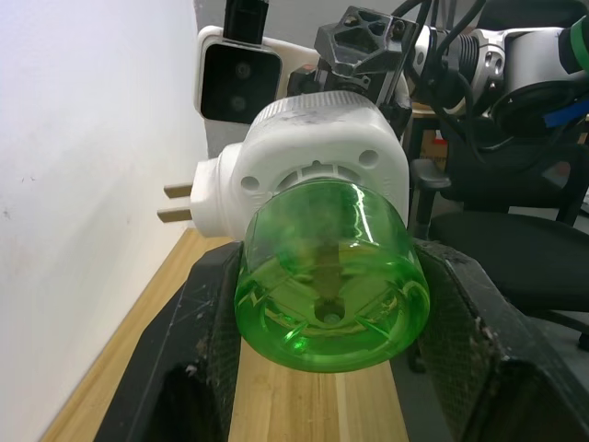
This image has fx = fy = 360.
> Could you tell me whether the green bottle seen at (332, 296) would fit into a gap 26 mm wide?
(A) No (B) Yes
A
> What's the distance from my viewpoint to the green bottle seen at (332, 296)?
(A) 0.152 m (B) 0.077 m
B
